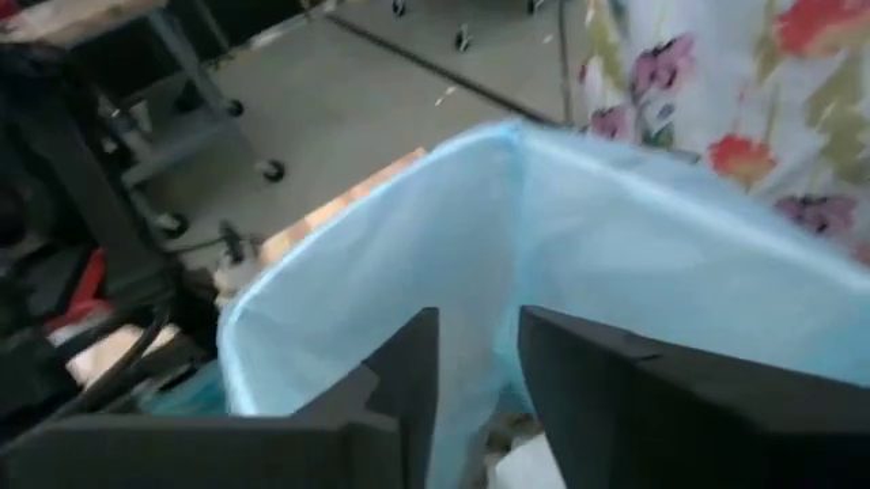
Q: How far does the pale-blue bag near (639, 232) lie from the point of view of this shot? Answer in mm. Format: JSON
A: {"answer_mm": 186}
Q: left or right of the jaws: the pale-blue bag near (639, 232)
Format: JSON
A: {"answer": "right"}
